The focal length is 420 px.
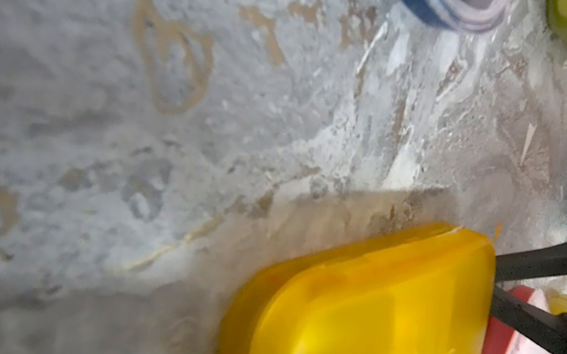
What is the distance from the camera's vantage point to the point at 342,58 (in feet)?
0.32

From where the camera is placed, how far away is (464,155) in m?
0.14

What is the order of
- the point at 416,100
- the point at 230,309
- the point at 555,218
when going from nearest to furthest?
the point at 230,309
the point at 416,100
the point at 555,218

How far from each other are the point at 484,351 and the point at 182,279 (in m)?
0.15

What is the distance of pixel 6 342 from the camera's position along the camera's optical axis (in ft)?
0.23

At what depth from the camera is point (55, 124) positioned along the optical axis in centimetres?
6.8

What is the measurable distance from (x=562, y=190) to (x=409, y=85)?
0.18 meters

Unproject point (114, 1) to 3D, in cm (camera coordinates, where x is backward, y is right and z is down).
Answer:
(-6.9, -2.3, -2.3)

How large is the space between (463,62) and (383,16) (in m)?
0.04

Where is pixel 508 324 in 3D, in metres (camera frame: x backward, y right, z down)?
(-0.160, 0.095, 0.059)

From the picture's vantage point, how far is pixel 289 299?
84 mm

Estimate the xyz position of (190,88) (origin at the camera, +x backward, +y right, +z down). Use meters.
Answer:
(-0.078, -0.015, -0.014)

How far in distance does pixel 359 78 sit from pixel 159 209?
5.4cm

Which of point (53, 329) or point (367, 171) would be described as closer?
point (53, 329)

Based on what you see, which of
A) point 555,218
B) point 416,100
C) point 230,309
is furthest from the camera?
point 555,218

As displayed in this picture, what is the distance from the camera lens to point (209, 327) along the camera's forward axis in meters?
0.09

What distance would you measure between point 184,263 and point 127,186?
0.058ft

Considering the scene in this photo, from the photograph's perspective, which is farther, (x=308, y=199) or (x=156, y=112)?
(x=308, y=199)

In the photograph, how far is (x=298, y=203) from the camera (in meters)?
0.10

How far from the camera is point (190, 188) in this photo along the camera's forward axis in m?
0.08

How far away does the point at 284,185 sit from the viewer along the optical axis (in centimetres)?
9.5

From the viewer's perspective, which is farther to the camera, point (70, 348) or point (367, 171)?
point (367, 171)
